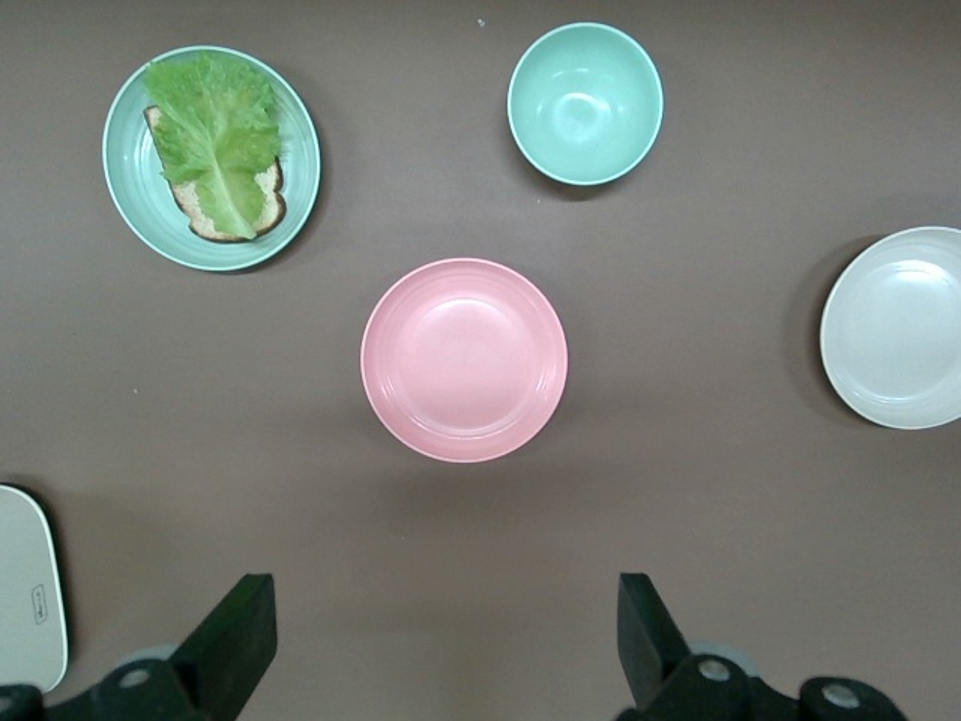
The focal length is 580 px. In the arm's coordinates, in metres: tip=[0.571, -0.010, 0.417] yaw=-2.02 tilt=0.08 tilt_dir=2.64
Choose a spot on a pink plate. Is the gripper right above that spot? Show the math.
Pink plate: pixel (466, 349)
Spot straight below the gripper: (476, 359)
Offset right in the image: about -0.011 m
Offset up in the image: about 0.010 m
Image right, in the arm's axes = (cos(yaw), sin(yaw)) = (cos(-2.02), sin(-2.02)) = (-0.434, -0.901)
Image up, in the arm's axes = (-sin(yaw), cos(yaw)) = (0.901, -0.434)
Move = offset right * image right + offset up * image up = -0.011 * (-0.434, -0.901) + 0.010 * (0.901, -0.434) = (0.014, 0.006) m
Goal = tip + move = (0.571, -0.010) + (0.014, 0.006) = (0.585, -0.004) m
Length of the move = sqrt(0.014^2 + 0.006^2) = 0.015 m
Lined up (within 0.02 m)? 0.015 < 0.02, so yes
